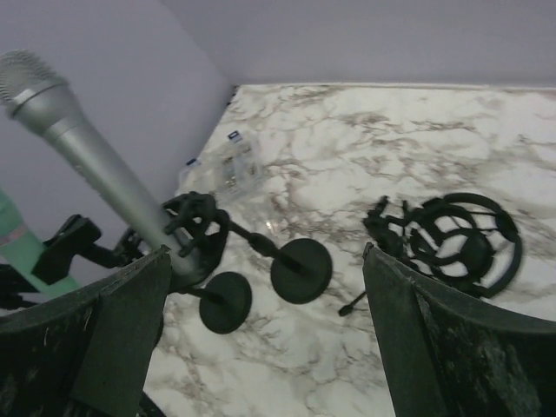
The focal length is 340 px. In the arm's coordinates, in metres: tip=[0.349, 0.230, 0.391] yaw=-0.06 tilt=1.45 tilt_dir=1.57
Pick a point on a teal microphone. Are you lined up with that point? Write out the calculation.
Teal microphone: at (22, 248)
Going straight down, the gripper lands at: (416, 362)
Gap right in the image ≈ -0.299 m
Gap up in the image ≈ 0.086 m
Image right, in the arm's axes = (cos(yaw), sin(yaw)) = (cos(-0.06), sin(-0.06)) = (0.998, -0.060)
Image up, in the arm's axes = (-sin(yaw), cos(yaw)) = (0.060, 0.998)
Move = gap right × image right + gap up × image up = -0.299 × (0.998, -0.060) + 0.086 × (0.060, 0.998) = (-0.293, 0.104) m
New position = tip + move = (0.349, 0.230) + (-0.293, 0.104) = (0.056, 0.334) m
Length of the move = √((-0.293)² + 0.104²) = 0.311 m
Lined up (within 0.02 m)? 0.311 ≥ 0.02, so no
